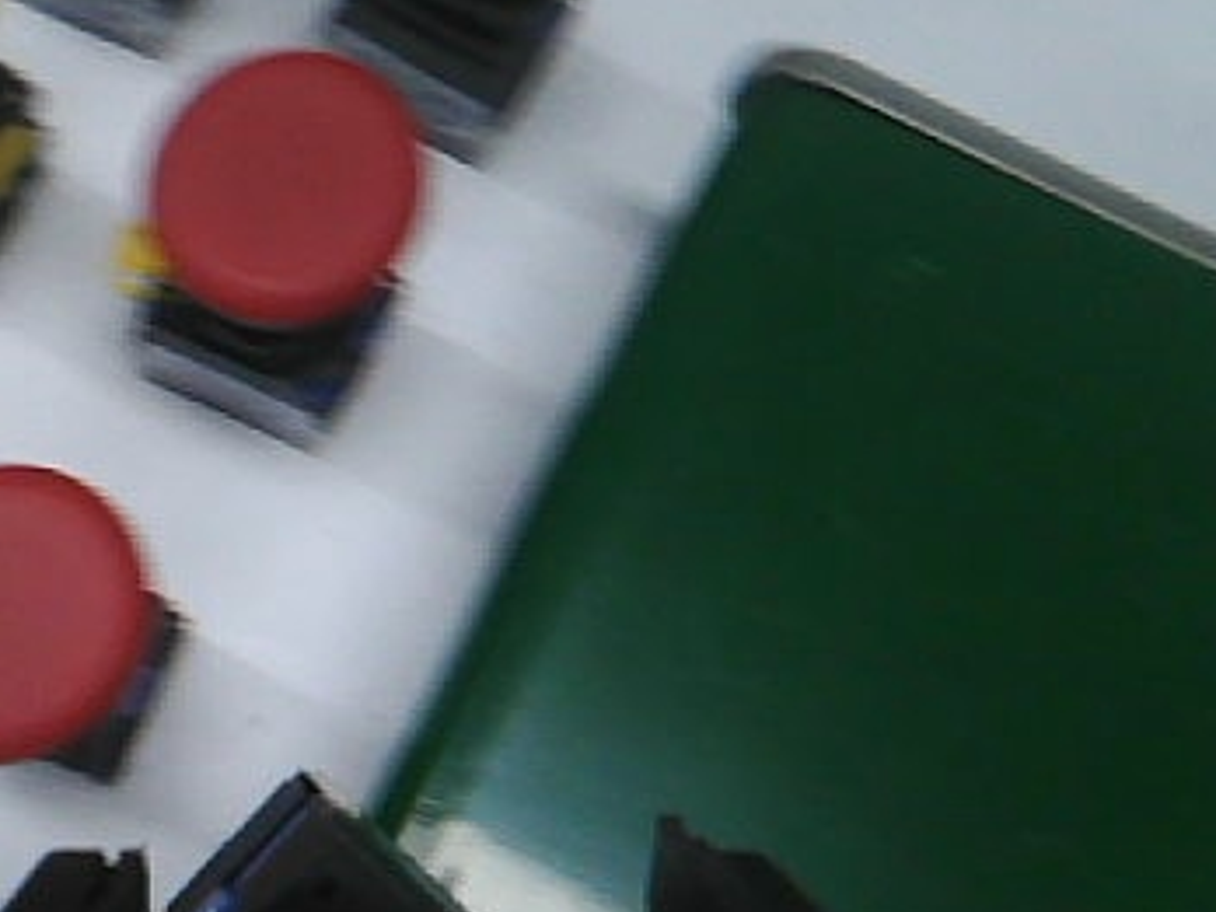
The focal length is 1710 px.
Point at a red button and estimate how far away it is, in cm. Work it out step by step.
Location: (284, 214)
Endpoints: (284, 54), (284, 326)
Apparent size = 326 - 54 = 272 px
Actual size: about 3.6 cm
Distance from the camera = focal length * actual size / apparent size = 1710 * 3.6 / 272 = 22.6 cm
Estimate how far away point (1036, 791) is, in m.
0.224
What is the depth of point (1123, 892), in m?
0.223
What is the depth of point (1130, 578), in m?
0.230
